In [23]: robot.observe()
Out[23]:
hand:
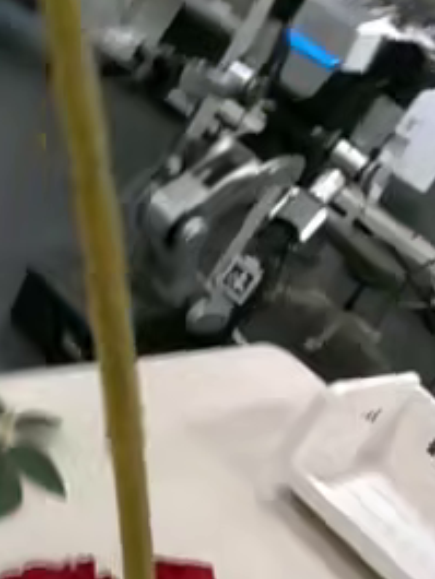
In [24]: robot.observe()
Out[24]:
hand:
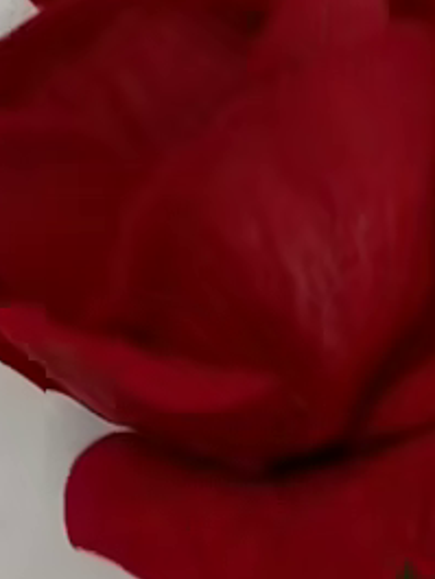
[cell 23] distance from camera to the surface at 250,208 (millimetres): 2424
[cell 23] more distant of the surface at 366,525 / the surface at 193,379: surface at 193,379
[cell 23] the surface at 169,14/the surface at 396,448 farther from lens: surface at 169,14
